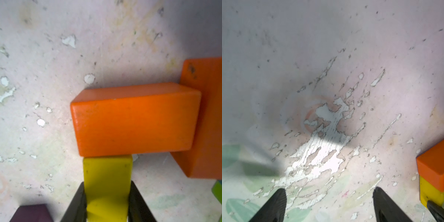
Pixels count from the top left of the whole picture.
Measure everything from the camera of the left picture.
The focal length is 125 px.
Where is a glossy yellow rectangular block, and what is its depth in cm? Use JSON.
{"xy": [107, 171], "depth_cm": 7.2}
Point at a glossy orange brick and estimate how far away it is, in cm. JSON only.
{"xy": [134, 118], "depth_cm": 6.0}
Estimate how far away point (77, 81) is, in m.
0.082
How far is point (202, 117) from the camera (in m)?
0.061
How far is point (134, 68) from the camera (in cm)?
7.9
